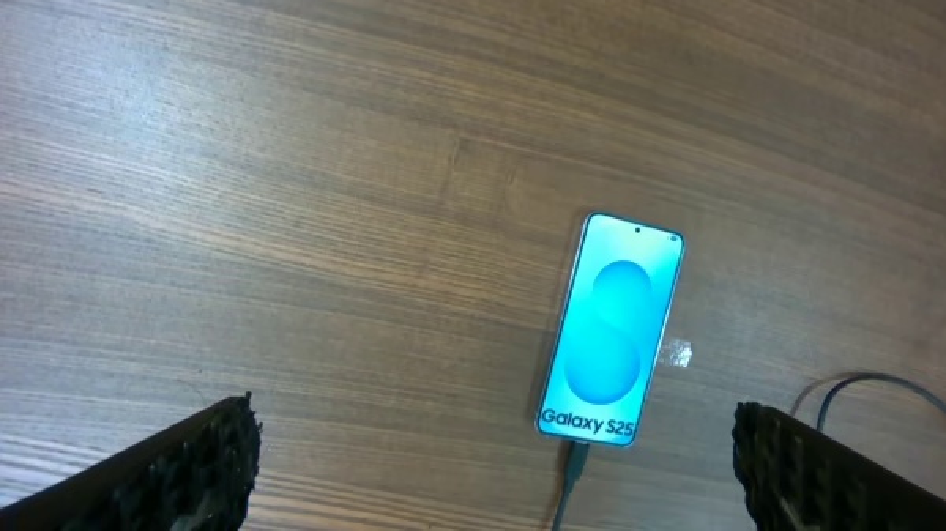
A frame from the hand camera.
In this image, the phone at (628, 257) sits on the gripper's right.
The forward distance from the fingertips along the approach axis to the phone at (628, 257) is 222mm.
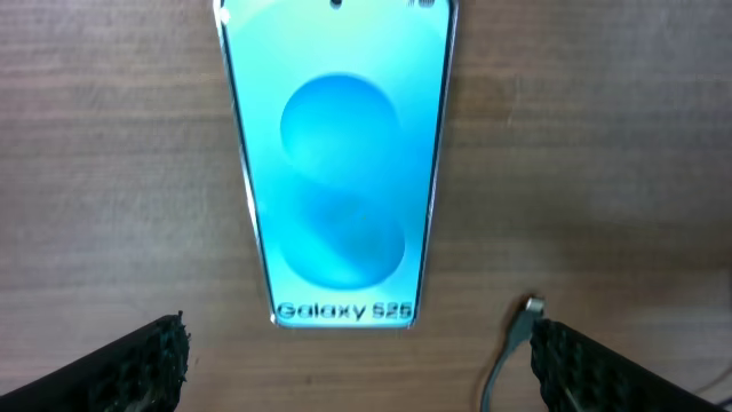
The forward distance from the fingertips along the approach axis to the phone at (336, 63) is 54mm.
